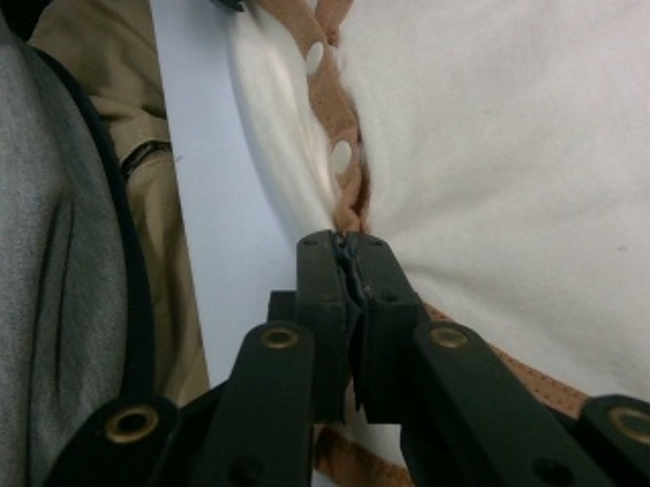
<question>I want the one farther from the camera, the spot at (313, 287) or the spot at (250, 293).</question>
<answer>The spot at (250, 293).</answer>
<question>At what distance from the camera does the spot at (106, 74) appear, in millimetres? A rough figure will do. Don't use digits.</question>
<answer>Two hundred twenty-eight millimetres.</answer>
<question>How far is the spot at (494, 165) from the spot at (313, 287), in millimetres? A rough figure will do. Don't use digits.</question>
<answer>Seventy millimetres.</answer>
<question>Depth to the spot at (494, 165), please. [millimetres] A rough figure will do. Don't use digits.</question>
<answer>One hundred twenty millimetres.</answer>
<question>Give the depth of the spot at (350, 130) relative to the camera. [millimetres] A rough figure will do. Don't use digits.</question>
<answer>One hundred twenty-five millimetres.</answer>
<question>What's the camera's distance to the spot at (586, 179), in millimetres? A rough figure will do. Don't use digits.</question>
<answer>One hundred seventeen millimetres.</answer>
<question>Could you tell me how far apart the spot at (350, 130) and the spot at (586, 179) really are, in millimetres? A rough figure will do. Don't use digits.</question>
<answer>Sixty-three millimetres.</answer>
